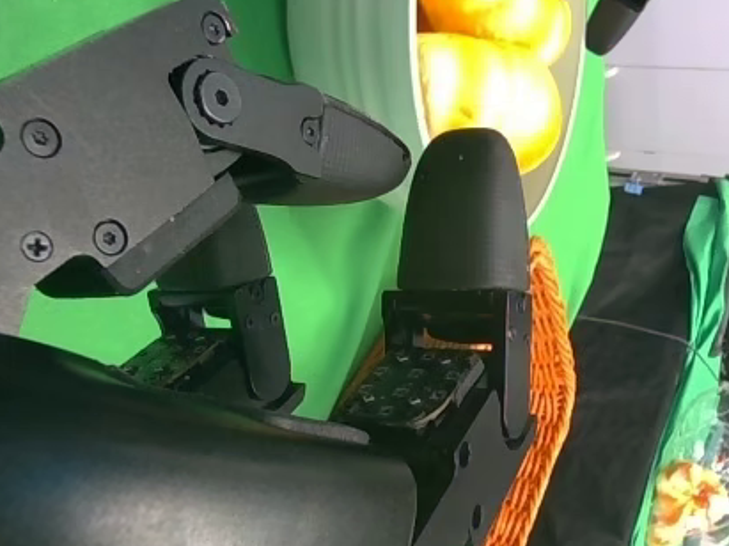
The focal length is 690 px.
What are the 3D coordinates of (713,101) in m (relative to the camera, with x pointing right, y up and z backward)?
(1.262, 0.621, -2.412)

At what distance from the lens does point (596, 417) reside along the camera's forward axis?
99.7 cm

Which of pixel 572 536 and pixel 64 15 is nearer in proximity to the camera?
pixel 64 15

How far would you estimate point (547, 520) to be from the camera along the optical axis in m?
0.940

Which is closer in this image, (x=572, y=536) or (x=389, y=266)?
(x=389, y=266)

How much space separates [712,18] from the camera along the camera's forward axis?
2.228 metres

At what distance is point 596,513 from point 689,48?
1.973 meters

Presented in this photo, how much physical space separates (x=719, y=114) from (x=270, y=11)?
2552 millimetres

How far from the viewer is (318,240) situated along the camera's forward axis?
1.159ft

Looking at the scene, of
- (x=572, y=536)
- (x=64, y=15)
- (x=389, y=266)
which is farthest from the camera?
(x=572, y=536)

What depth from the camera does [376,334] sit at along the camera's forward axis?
413 mm

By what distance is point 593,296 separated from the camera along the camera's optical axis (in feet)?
3.733

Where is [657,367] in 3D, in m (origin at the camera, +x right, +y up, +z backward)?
(0.451, -0.146, -1.020)

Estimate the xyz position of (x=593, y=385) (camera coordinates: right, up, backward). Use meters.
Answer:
(0.353, -0.174, -1.030)

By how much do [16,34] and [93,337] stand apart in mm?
102

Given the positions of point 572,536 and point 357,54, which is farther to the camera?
point 572,536

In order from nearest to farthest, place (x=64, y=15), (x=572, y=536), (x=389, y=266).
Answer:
(x=64, y=15), (x=389, y=266), (x=572, y=536)

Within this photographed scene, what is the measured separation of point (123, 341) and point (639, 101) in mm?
2650

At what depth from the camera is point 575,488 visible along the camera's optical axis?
3.108 ft

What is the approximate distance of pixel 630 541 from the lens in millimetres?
894

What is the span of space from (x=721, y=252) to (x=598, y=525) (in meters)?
0.530

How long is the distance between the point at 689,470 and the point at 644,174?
2.048ft

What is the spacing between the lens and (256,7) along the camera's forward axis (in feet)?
0.986
